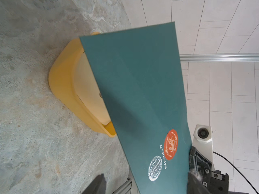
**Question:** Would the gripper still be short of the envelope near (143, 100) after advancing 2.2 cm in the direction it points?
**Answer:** Yes

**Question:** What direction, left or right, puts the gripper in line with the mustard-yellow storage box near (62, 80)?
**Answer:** Left

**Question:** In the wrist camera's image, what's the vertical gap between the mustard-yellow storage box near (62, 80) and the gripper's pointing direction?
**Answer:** Up 1.4 cm

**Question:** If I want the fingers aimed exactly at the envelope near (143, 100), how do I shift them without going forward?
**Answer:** Left 0.4 cm and up 3.8 cm

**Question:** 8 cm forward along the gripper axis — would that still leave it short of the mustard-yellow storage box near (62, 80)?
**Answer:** Yes

